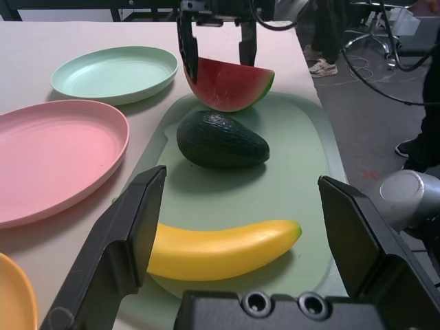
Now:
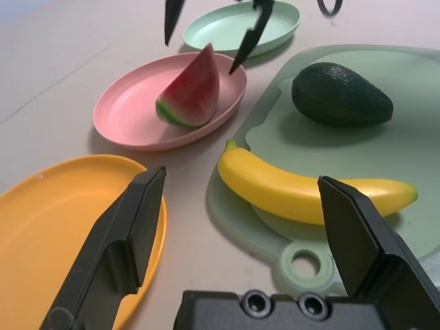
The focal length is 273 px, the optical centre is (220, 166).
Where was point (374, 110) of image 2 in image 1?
[254, 152]
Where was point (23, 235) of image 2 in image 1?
out of view
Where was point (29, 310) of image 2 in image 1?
out of view
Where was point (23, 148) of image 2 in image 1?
out of view
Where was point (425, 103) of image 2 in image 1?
[292, 140]
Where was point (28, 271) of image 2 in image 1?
out of view
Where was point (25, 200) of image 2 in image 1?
out of view
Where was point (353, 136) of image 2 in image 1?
[241, 177]
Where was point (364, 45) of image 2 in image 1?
hidden
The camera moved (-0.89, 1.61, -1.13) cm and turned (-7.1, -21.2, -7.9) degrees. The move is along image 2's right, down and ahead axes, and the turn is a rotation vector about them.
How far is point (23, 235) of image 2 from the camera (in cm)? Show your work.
Match in image 1: out of view, so can't triangulate
Depth by eye: about 23.9 cm
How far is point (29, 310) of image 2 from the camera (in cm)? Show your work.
Match in image 1: out of view, so can't triangulate
Depth by eye: about 19.1 cm
